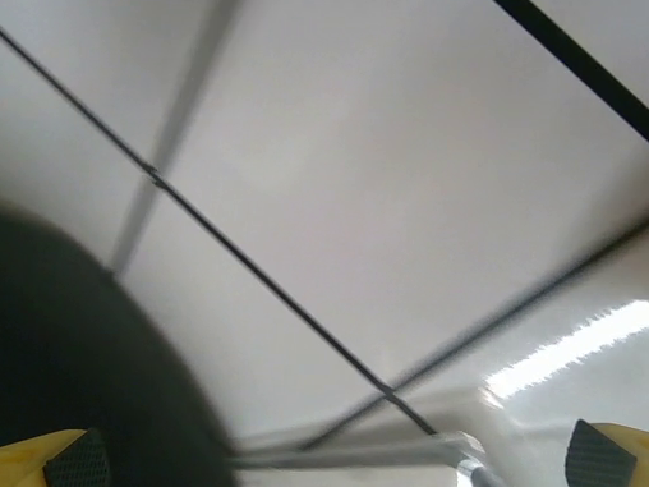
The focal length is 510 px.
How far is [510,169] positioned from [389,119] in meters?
0.03

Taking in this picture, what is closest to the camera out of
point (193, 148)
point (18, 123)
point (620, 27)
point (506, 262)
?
point (620, 27)

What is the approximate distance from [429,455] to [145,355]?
0.399 feet

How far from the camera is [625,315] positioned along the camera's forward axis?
10.8 cm

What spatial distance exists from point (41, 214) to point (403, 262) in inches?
5.94

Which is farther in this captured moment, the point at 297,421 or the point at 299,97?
the point at 297,421

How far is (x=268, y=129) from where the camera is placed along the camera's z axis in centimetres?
13.0

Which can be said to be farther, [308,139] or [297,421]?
[297,421]

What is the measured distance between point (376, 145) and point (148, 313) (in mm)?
124

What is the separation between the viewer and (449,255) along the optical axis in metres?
0.12

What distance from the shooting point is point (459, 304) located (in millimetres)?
127

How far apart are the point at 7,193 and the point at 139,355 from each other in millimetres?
85

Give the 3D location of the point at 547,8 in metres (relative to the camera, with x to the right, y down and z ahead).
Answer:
(0.039, -0.042, 0.091)

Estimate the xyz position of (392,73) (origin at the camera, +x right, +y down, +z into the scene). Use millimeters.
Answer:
(15, -36, 109)

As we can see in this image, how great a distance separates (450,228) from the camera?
11.9cm

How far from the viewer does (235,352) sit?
7.16 inches

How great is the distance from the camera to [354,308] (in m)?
0.14

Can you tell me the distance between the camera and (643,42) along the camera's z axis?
0.09 m

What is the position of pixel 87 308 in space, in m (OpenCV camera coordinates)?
(-0.100, 0.028, 0.211)

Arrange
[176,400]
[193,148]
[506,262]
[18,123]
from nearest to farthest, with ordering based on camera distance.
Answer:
1. [506,262]
2. [193,148]
3. [18,123]
4. [176,400]

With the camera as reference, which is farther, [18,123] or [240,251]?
[18,123]

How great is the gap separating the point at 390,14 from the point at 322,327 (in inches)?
3.52

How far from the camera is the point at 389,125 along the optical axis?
115 mm
